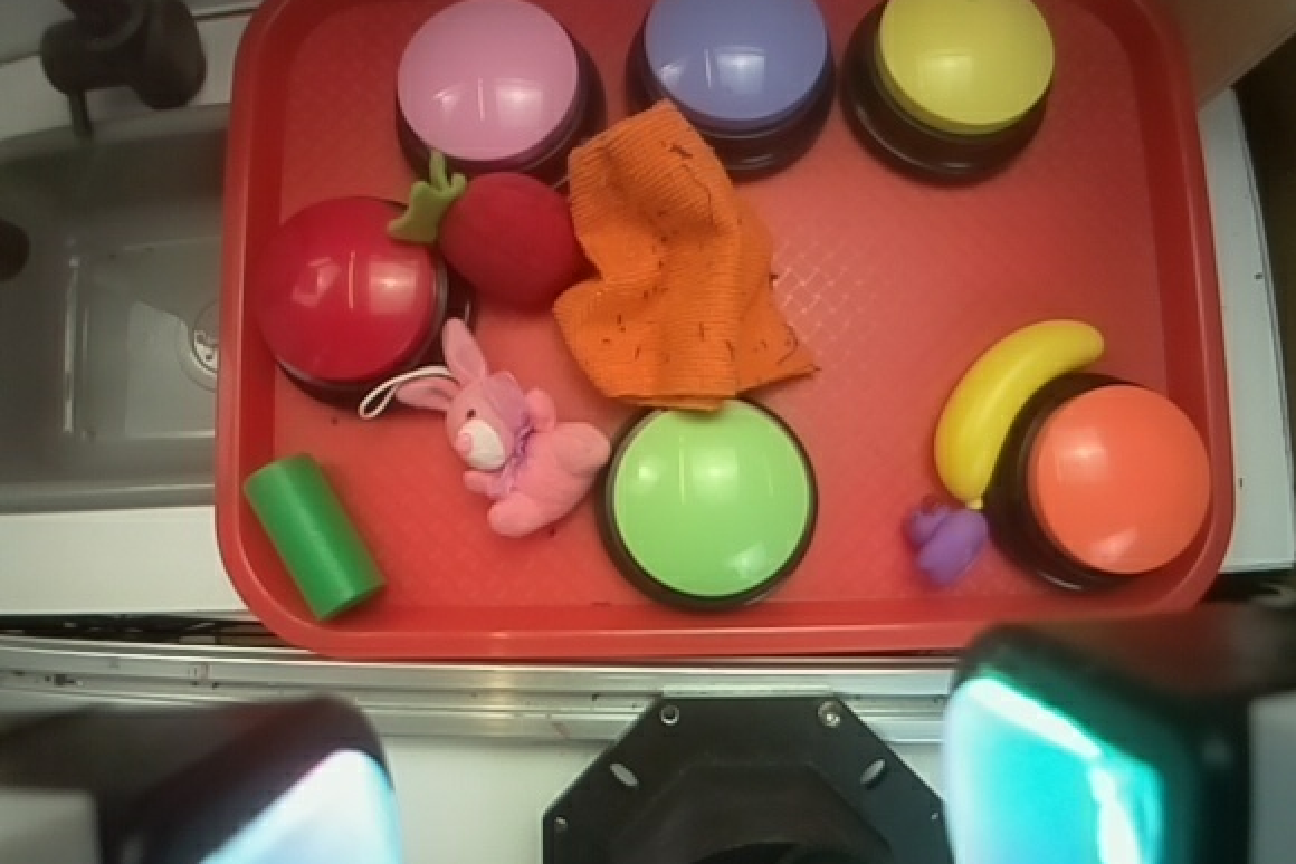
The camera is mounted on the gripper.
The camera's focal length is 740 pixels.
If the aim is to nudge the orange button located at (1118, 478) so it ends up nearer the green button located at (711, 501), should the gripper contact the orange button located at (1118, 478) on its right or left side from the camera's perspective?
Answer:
right
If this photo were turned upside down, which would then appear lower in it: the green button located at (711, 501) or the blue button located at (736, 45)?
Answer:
the blue button
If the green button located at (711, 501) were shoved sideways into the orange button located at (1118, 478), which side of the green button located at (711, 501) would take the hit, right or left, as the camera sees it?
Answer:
right
